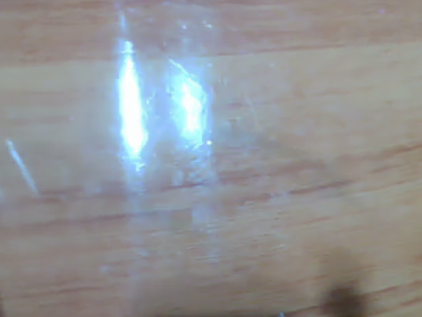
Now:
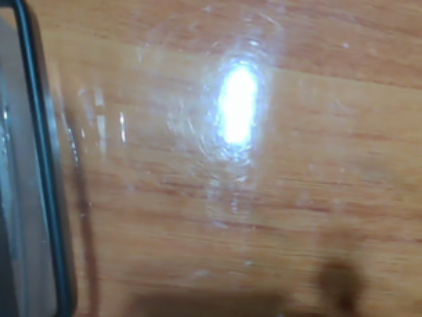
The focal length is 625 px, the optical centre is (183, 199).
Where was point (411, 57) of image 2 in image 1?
[247, 24]
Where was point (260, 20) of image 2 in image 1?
[99, 19]
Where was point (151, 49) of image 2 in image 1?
[0, 68]
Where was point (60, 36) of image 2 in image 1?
out of view
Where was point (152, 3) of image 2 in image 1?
out of view
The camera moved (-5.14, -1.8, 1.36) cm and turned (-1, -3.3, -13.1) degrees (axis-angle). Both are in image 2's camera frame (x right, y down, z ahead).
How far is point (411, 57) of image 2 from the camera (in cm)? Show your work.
Same point in image 1: (247, 24)
Lens distortion: small
With the camera's turn undone = (247, 24) rotated by (1, 3.3, 13.1) degrees = (324, 34)
Shift in x = 324 − 411 = -87 px
Pixels from centre = 324 − 183 = 141 px
Depth = (focal length × move right − pixels from centre × move ahead) / shift = (625 × (-5.14) − 141 × 1.36) / (-87) = (-3212.5 − 191.76) / (-87) = -3404.26 / (-87) = 39.1 cm
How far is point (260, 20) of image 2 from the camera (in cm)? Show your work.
Same point in image 1: (99, 19)
Lens distortion: small
With the camera's turn undone = (99, 19) rotated by (1, 3.3, 13.1) degrees = (179, -2)
Shift in x = 179 − 260 = -81 px
Pixels from centre = 179 − 183 = -4 px
Depth = (focal length × move right − pixels from centre × move ahead) / shift = (625 × (-5.14) − (-4) × 1.36) / (-81) = (-3212.5 − (-5.44)) / (-81) = -3207.06 / (-81) = 39.6 cm
